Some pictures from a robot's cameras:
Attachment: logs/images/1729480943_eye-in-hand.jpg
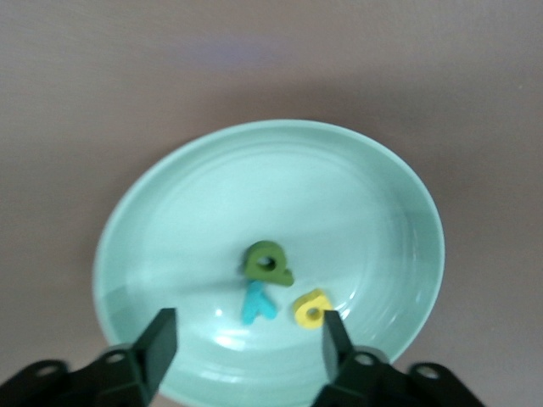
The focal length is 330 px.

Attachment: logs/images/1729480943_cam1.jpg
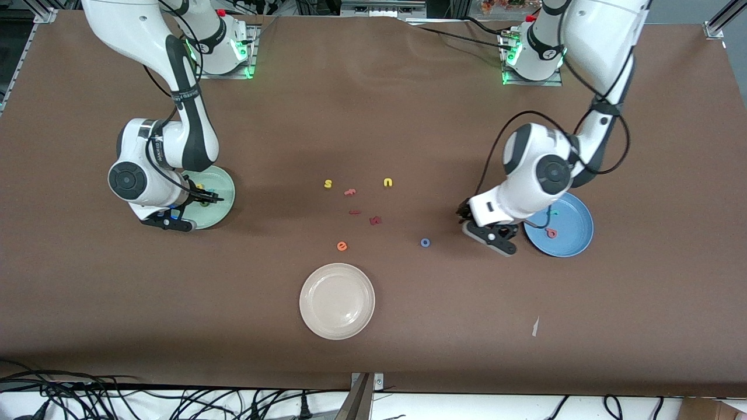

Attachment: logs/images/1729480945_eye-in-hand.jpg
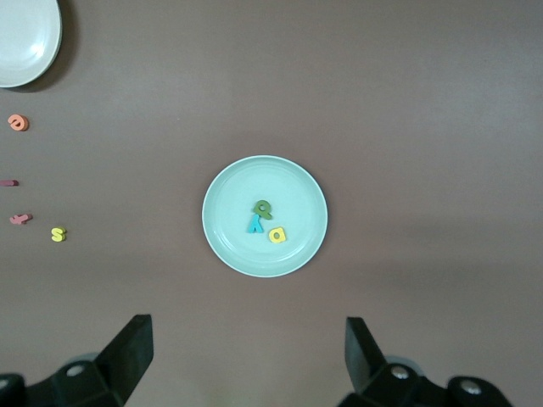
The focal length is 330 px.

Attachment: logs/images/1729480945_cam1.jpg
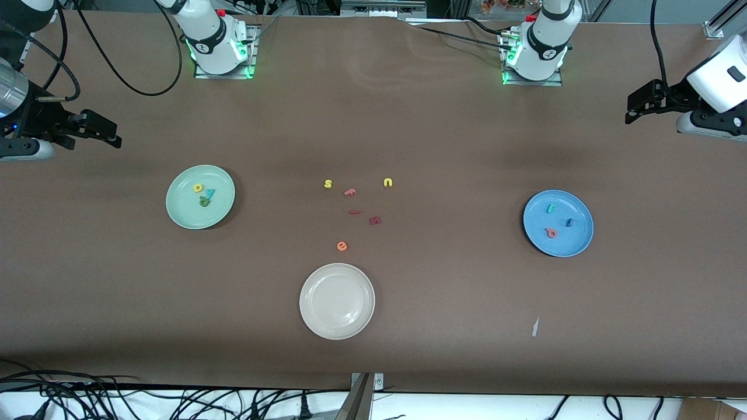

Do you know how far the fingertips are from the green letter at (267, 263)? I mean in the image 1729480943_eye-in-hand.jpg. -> 1.9 inches.
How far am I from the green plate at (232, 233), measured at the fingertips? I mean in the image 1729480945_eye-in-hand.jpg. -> 15.3 inches.
